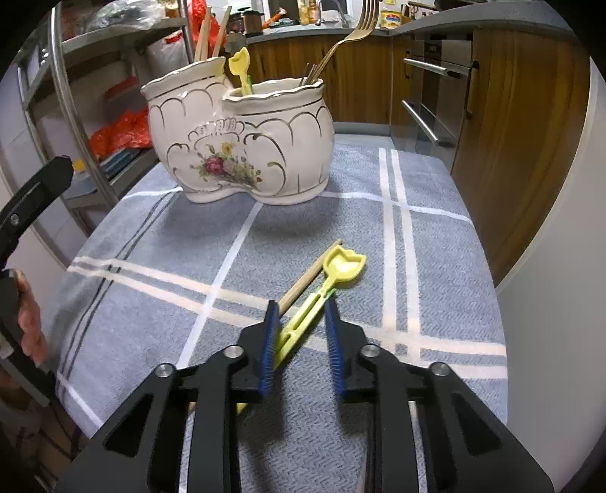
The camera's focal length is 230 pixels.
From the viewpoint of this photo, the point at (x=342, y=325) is 0.10 m away.
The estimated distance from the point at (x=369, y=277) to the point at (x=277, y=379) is 0.08 m.
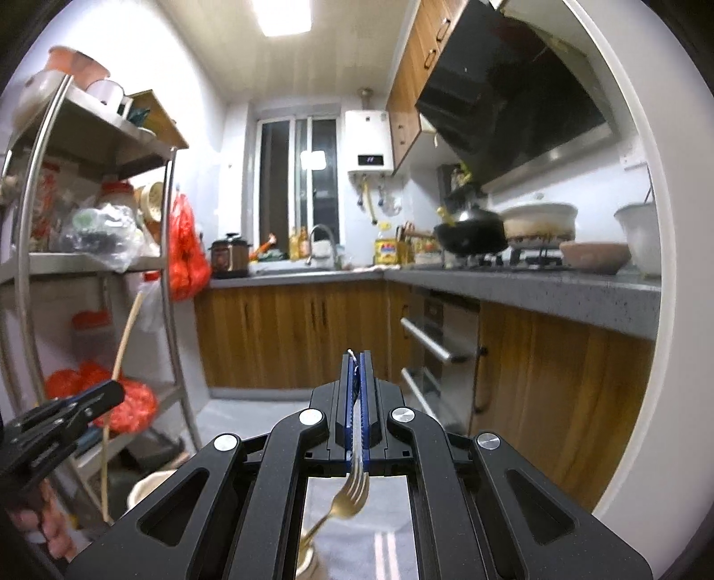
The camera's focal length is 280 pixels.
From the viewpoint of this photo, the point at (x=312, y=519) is 0.69 m away.
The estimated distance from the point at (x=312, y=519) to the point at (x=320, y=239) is 1.86 m.
